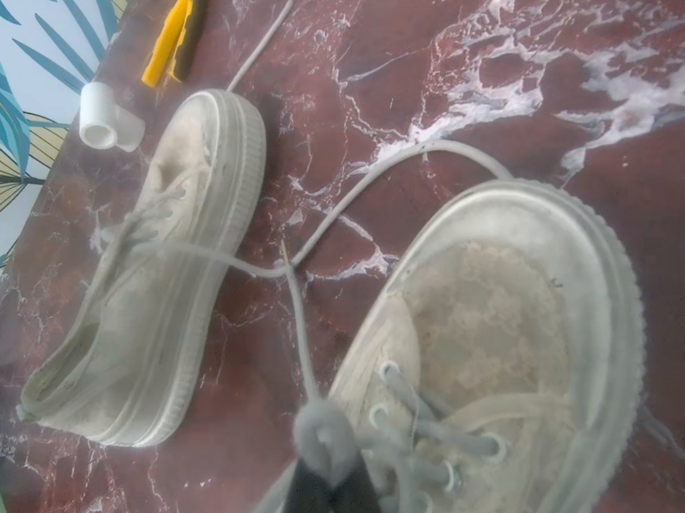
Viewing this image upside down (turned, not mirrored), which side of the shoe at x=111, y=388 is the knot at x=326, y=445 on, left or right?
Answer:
left
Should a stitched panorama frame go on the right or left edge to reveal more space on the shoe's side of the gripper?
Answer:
left
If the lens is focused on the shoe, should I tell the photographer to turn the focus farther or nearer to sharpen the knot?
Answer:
nearer
